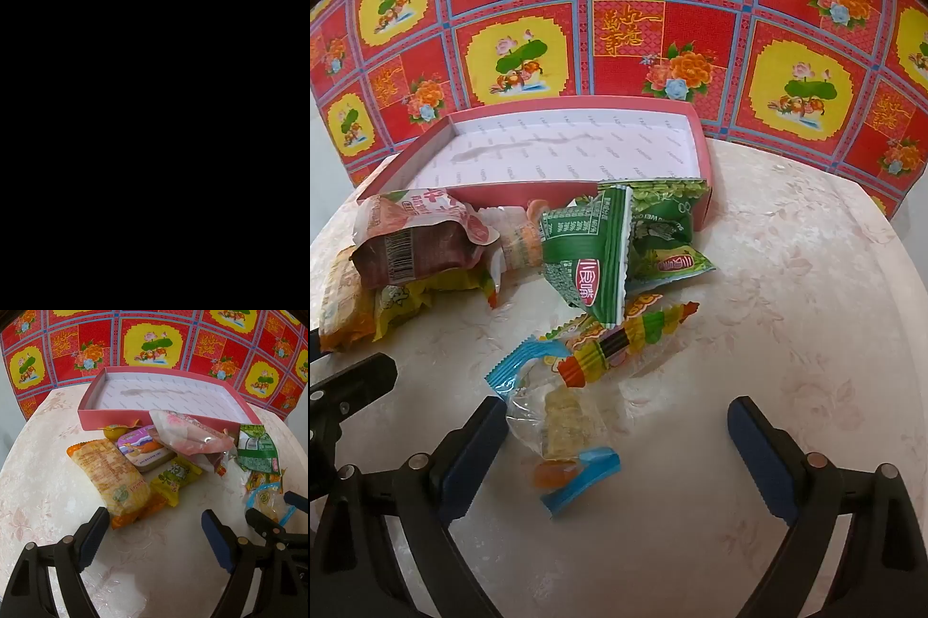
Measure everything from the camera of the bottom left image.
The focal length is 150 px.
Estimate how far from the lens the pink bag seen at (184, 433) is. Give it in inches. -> 4.1 in
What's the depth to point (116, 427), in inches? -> 5.9 in
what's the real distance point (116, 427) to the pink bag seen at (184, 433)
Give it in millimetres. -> 80 mm
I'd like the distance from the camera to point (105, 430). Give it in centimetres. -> 15.1 cm
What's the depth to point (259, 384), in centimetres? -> 26.9 cm
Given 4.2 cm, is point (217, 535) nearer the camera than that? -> No
